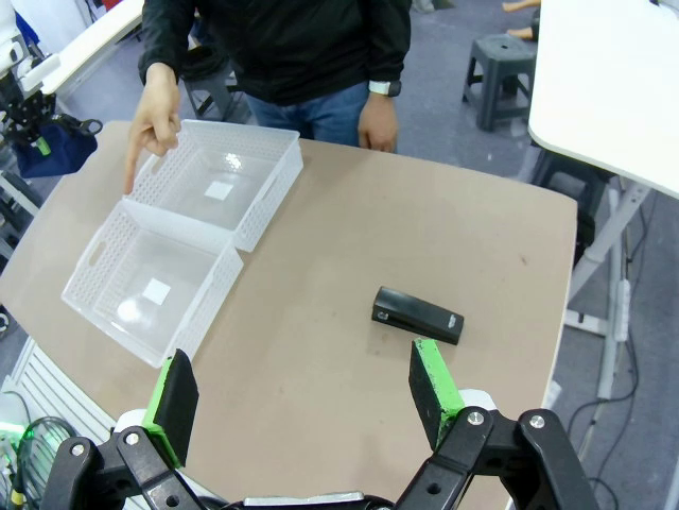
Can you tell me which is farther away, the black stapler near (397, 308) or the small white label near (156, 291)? The small white label
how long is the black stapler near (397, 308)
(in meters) 0.112 meters
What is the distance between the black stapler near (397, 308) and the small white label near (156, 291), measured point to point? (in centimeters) 40.3 centimeters
